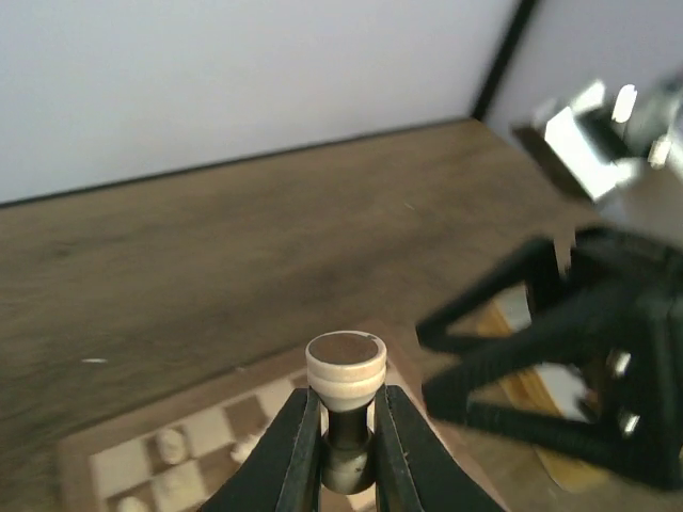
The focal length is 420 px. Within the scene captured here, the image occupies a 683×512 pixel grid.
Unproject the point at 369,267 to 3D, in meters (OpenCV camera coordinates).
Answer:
(0.029, 0.009, 0.513)

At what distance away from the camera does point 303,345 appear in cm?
42.4

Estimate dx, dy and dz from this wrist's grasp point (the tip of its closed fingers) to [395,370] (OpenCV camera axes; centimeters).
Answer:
(4.6, 7.0, 29.9)

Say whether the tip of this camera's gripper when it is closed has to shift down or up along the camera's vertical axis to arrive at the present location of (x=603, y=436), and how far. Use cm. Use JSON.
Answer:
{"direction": "down", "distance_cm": 2.4}

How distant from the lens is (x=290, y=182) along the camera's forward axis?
596 millimetres

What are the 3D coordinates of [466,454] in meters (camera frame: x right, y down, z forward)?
(0.103, 0.166, 0.352)

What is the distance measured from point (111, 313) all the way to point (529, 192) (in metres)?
0.62

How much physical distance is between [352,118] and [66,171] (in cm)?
43.2

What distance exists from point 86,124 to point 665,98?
0.56 meters

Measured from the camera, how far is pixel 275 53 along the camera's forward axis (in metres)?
0.56

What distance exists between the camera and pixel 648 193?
142 millimetres

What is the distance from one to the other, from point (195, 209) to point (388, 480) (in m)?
0.52

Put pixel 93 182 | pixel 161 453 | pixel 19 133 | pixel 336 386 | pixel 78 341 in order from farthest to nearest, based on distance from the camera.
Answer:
pixel 93 182
pixel 19 133
pixel 78 341
pixel 161 453
pixel 336 386

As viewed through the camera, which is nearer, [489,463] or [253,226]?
[489,463]

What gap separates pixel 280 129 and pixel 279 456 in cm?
63.8

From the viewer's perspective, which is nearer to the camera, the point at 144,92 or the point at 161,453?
the point at 161,453

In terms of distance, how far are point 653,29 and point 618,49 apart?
0.05m

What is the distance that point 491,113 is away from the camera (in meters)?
0.86

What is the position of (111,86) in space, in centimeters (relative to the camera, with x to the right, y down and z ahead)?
(-27.1, -20.0, 47.9)

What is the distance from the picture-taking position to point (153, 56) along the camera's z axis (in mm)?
480

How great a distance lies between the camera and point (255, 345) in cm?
41.4

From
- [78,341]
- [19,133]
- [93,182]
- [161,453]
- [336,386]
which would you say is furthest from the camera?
[93,182]

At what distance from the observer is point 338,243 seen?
0.53 metres

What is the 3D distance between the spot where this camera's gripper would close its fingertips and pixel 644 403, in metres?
0.09

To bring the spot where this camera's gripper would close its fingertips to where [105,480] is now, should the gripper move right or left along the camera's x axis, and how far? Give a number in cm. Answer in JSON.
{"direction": "left", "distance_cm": 17.1}

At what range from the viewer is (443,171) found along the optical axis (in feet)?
2.24

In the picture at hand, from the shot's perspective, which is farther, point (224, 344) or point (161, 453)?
point (224, 344)
